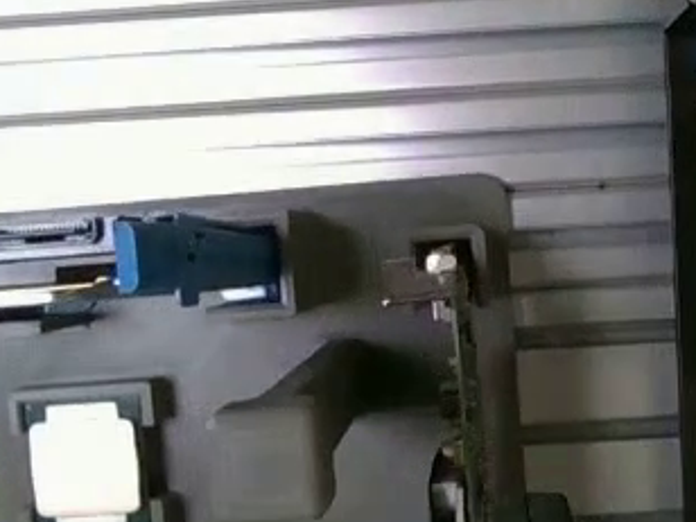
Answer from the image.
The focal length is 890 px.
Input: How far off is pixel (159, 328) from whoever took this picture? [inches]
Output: 14.6
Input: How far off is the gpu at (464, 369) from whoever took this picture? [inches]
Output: 11.0
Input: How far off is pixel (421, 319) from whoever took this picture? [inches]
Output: 14.0
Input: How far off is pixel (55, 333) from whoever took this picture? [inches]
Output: 14.8
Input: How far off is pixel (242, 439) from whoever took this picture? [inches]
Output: 8.7
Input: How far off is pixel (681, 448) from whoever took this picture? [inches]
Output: 13.2
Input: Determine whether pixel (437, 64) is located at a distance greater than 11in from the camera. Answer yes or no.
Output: yes
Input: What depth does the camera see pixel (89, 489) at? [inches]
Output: 14.2
